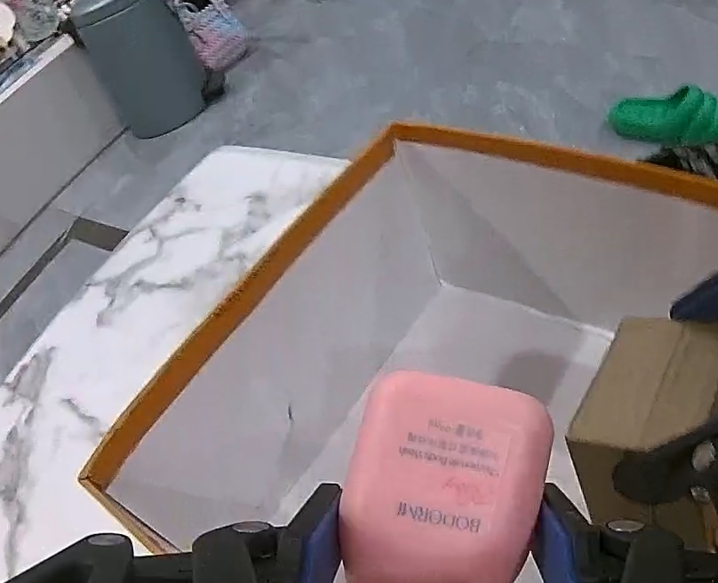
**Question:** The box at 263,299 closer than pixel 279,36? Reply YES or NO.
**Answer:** YES

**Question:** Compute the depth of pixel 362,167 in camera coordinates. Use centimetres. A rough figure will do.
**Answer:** Approx. 30 centimetres

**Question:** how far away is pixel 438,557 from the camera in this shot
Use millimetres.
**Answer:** Approx. 123 millimetres

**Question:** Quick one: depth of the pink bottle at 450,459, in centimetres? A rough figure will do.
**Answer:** Approx. 13 centimetres

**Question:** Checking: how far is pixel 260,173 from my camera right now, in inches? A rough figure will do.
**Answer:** Approx. 21 inches

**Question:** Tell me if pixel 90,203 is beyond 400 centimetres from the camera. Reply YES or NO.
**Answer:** NO

